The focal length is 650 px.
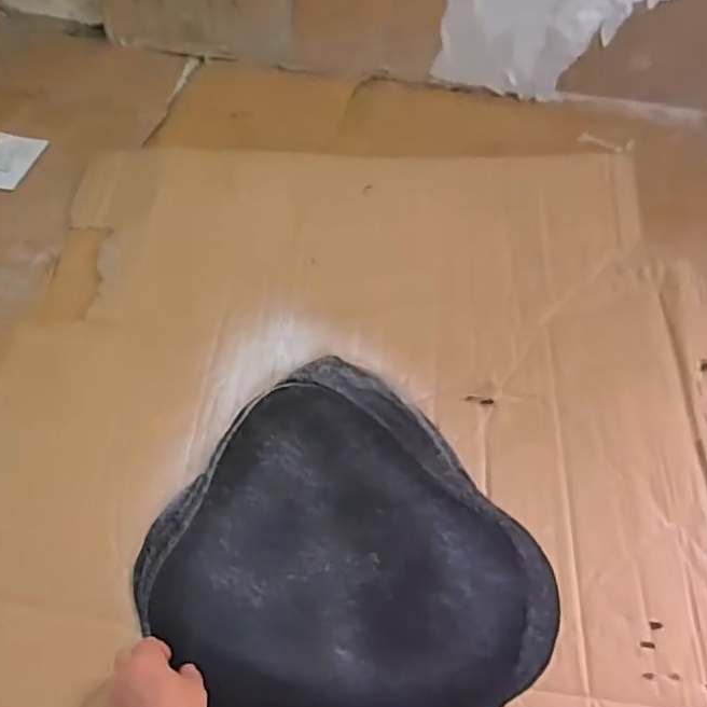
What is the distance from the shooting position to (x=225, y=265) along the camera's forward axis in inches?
34.36

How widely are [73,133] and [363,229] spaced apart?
0.540 m

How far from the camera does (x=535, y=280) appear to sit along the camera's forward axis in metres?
0.890

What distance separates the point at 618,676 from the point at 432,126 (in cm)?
86.2

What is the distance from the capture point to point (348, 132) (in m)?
1.128

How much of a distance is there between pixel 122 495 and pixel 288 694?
266 millimetres

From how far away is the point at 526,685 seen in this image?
0.576m

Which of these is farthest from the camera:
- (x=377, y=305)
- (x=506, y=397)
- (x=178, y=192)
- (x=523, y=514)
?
(x=178, y=192)

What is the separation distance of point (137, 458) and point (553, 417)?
456 mm

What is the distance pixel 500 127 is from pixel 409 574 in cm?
80.6

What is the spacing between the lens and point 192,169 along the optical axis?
1003 millimetres

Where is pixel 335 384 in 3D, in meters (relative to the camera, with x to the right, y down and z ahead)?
(-0.027, 0.037, 0.747)

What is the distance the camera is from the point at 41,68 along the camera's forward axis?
1.211m

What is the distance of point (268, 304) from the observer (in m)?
0.844

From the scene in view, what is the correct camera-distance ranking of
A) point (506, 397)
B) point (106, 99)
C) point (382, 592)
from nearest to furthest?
point (382, 592), point (506, 397), point (106, 99)

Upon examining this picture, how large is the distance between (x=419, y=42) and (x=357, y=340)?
62.3 centimetres

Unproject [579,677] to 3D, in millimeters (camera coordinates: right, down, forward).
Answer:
(188, 281, 583)

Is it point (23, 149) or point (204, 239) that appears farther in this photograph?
point (23, 149)

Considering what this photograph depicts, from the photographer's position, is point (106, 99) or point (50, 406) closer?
point (50, 406)

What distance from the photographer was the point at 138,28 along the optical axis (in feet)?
4.095

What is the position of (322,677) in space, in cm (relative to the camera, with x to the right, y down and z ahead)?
(-2.9, 28.5, 55.1)

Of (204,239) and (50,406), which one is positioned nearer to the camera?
(50,406)

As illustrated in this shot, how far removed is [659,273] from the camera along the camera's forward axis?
2.901 ft
